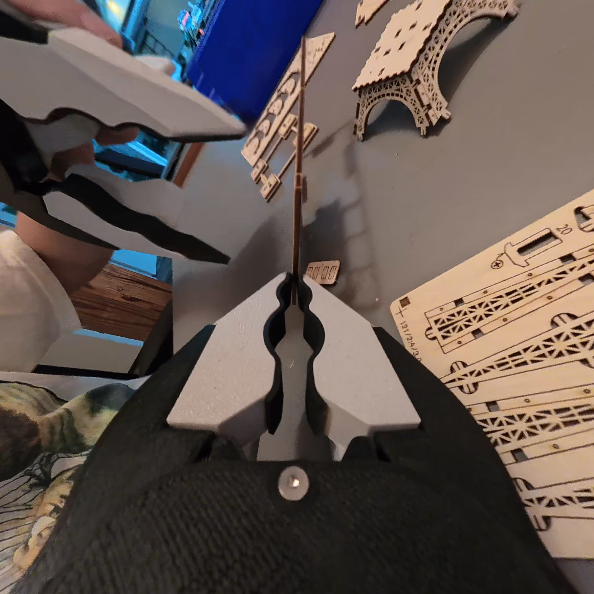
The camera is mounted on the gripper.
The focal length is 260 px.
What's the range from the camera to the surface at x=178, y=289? Approximately 426 mm.
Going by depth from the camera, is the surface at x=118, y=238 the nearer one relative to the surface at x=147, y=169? yes
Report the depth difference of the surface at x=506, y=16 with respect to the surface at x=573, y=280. Depth difference is 55 mm.
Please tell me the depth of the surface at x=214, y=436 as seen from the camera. 61 mm.
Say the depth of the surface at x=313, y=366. I'd estimate 78 mm.
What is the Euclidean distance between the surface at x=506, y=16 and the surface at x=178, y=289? About 435 mm, straight-line.
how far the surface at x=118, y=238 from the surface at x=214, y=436 About 141 mm, straight-line.
